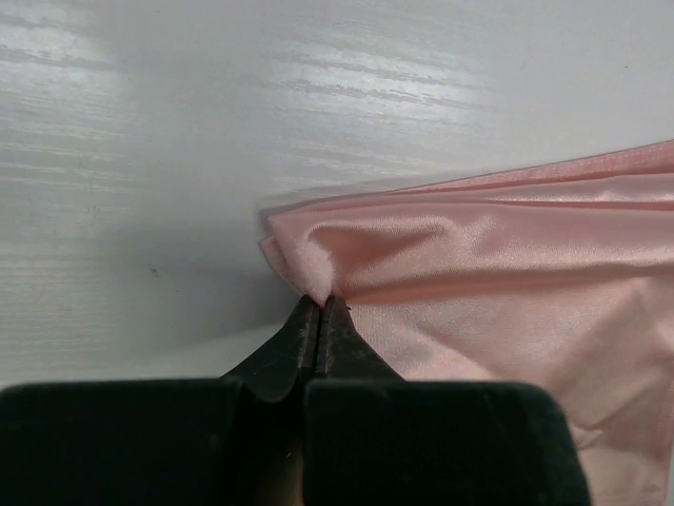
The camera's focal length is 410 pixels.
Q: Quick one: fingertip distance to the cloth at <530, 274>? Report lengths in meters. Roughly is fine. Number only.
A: 0.09
